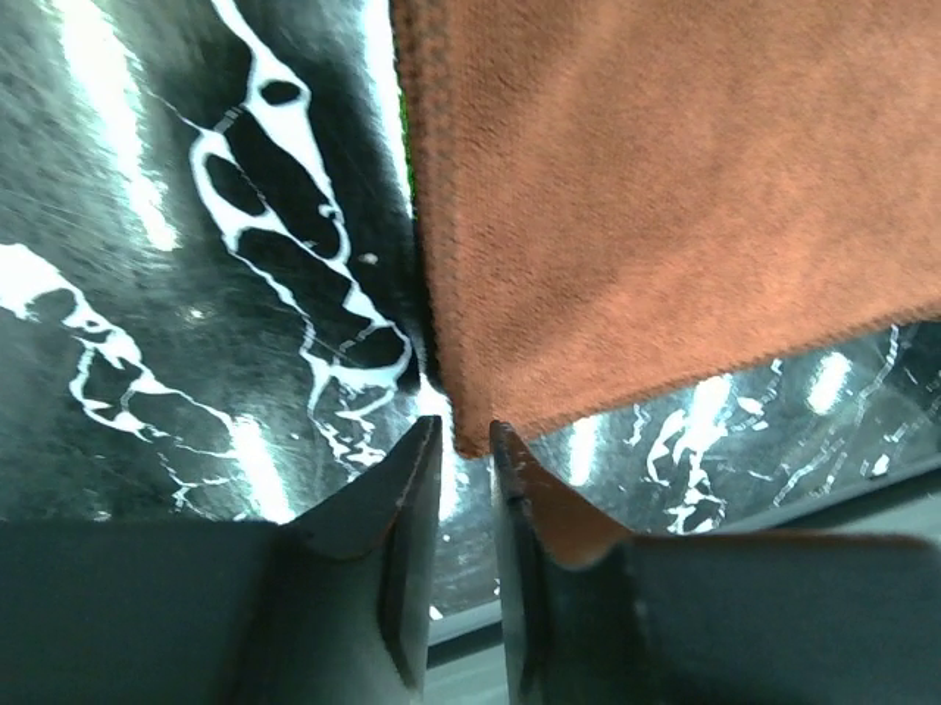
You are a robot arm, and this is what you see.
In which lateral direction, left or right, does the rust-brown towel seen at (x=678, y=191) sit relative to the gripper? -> right
